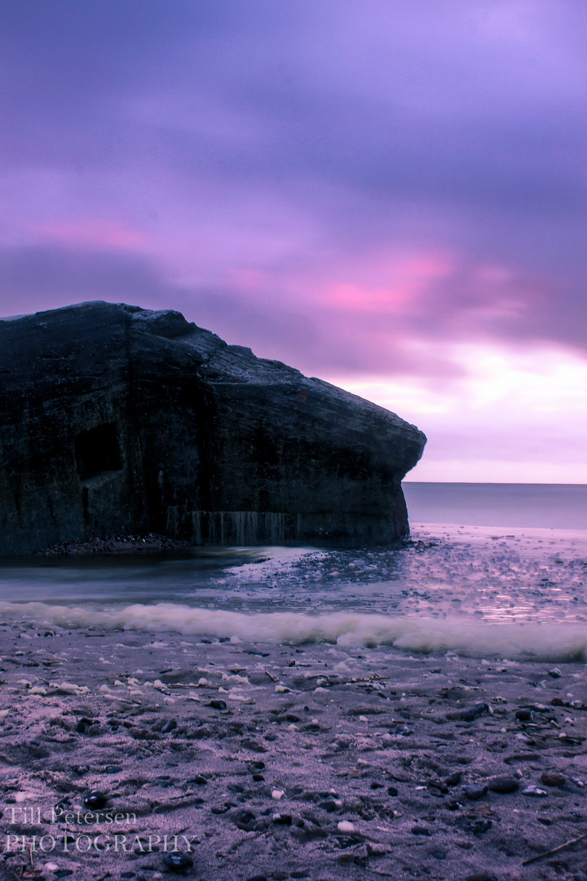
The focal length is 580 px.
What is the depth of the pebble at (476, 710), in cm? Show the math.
Edges: (460, 718), (488, 705)
Actual size ≈ 19.2 cm
Size in pixels = √((488 - 460)² + (718 - 705)²) = 31 px
Distance = focal length × actual size / size in pixels = 580 × 19.2 / 31 = 359.2 cm
